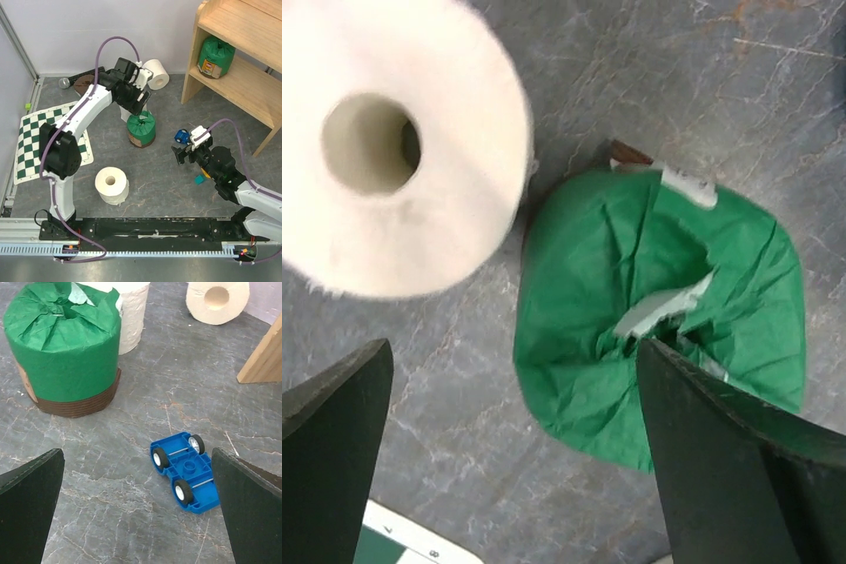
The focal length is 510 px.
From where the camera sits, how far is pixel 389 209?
6.97 inches

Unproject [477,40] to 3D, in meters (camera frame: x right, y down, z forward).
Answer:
(-0.028, -0.079, 0.164)

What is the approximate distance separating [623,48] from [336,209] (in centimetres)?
16.8

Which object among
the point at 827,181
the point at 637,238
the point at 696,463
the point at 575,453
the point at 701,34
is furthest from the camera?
the point at 575,453

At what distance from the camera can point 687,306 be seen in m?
0.168

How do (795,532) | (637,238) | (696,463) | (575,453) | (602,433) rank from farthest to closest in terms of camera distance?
1. (575,453)
2. (602,433)
3. (637,238)
4. (696,463)
5. (795,532)

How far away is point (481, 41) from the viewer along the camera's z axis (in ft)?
0.538

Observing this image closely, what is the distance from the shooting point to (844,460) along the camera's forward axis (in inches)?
2.51

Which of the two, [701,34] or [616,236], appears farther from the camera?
[701,34]

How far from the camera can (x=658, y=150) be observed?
10.87 inches

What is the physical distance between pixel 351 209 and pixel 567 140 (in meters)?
0.133

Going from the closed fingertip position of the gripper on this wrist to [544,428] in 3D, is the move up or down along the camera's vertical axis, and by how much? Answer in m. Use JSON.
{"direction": "down", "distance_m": 0.036}

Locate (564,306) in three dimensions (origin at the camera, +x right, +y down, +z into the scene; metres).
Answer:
(0.000, 0.008, 0.175)

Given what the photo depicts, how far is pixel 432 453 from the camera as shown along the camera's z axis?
0.321 metres

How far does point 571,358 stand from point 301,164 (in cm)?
11.7

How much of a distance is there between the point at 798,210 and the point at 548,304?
181 mm

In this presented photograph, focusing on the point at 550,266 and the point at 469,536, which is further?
the point at 469,536

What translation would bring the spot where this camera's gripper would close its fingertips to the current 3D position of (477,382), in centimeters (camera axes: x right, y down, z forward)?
(-3.8, 4.3, 16.0)

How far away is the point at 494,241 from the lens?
0.183 metres

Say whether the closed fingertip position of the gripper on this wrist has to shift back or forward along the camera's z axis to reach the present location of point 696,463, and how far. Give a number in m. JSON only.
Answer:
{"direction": "back", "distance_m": 0.047}

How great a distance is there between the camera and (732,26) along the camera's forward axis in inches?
10.29

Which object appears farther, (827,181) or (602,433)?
(827,181)

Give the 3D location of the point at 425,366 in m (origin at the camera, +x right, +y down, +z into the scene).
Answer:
(-0.085, 0.051, 0.304)

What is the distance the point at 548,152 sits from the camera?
273mm

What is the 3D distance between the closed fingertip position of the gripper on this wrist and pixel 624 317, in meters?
0.041

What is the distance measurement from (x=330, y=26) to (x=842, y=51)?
0.243 metres

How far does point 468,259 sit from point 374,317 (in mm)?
138
